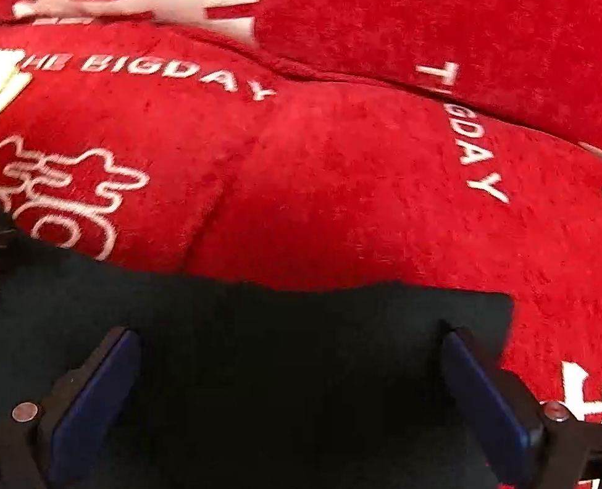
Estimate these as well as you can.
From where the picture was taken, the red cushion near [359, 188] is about 25 cm away.
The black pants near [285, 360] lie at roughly 12 cm from the camera.
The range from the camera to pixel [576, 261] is 23 cm.
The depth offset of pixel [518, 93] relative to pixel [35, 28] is -6 cm.
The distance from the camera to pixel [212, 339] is 12 cm.
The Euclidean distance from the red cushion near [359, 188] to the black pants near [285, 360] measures 16 cm.
